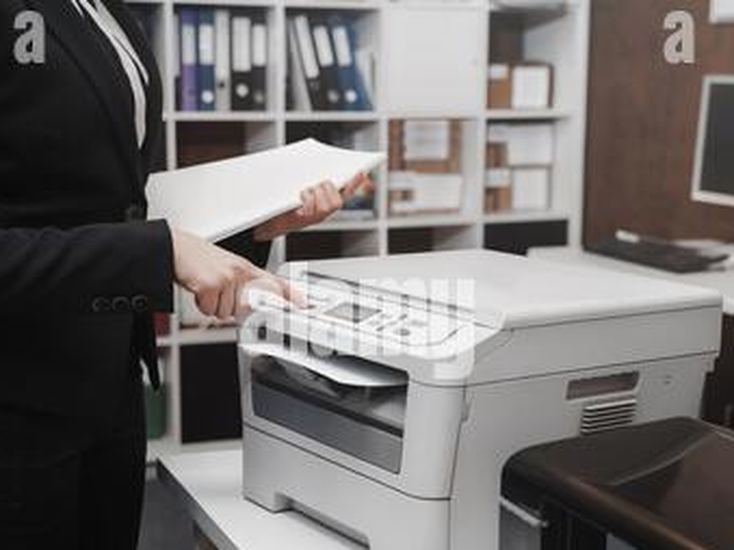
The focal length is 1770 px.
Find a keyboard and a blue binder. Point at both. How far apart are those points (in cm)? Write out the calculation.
Keyboard: pixel (657, 254), depth: about 422.1 cm
Blue binder: pixel (189, 59), depth: about 461.5 cm
Gap across the image: about 126.8 cm
Depth gap = 461.5 - 422.1 = 39.4 cm
Distance = sqrt(gap across the image^2 + depth gap^2) = sqrt(126.8^2 + 39.4^2) = 132.8 cm
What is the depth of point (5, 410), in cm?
239.5
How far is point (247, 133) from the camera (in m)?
4.956
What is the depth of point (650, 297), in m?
2.404
